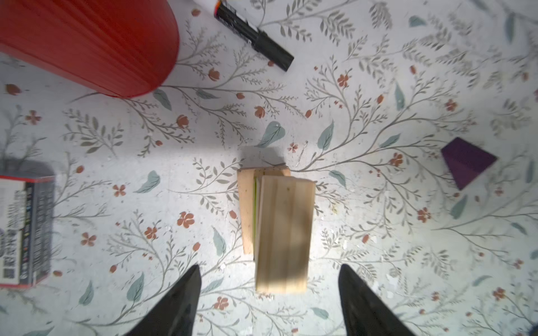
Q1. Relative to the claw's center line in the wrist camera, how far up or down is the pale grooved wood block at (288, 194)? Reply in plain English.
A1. Looks like 1.2 inches up.

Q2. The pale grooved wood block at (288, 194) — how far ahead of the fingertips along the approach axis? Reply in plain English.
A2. Something like 0.9 inches.

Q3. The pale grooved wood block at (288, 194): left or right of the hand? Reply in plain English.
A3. It's right for the pale grooved wood block at (288, 194).

